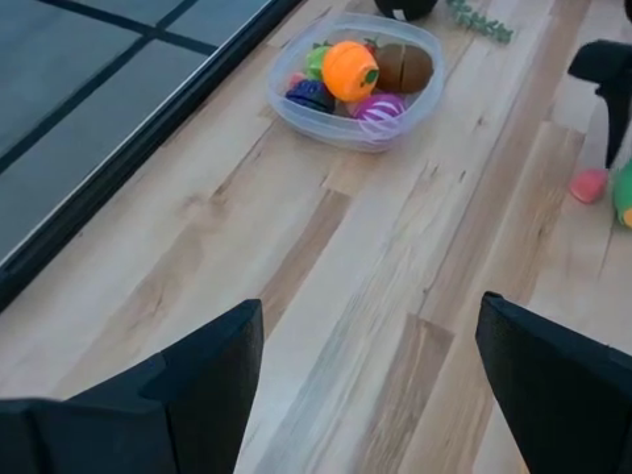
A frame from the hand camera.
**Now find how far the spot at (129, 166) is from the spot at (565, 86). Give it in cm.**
48.5

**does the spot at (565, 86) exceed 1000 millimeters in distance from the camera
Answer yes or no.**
No.

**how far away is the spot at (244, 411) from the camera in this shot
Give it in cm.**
9.1

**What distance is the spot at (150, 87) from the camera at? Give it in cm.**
186.7

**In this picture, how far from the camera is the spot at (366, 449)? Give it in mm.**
298

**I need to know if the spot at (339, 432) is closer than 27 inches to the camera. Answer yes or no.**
Yes.

